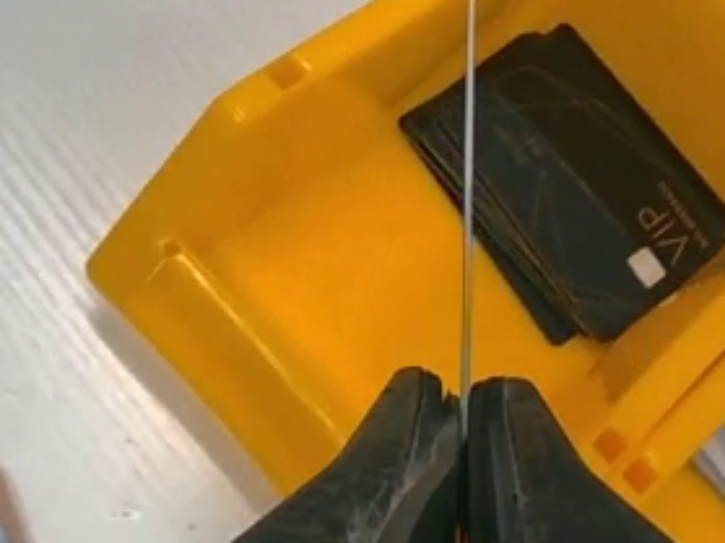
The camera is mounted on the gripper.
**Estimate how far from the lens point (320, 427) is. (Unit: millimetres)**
Depth: 274 millimeters.

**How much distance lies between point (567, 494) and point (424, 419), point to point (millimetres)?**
I get 30 millimeters.

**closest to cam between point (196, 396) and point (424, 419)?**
Point (424, 419) is closest.

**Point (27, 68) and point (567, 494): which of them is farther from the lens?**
That would be point (27, 68).

